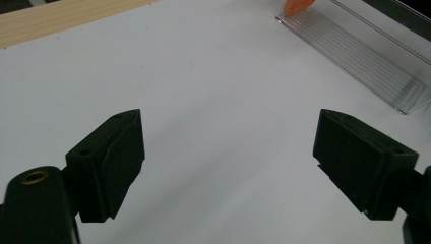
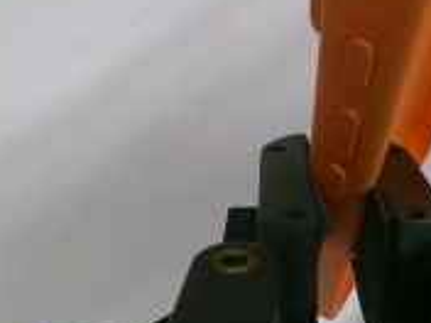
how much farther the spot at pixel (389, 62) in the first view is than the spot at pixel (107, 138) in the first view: 28.9 centimetres.
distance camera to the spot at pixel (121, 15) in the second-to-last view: 32.6 centimetres.
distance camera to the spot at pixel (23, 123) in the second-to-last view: 22.3 centimetres.
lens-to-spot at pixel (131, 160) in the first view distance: 8.8 centimetres.
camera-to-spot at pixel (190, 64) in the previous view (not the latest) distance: 29.8 centimetres.
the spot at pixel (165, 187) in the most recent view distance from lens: 25.2 centimetres.
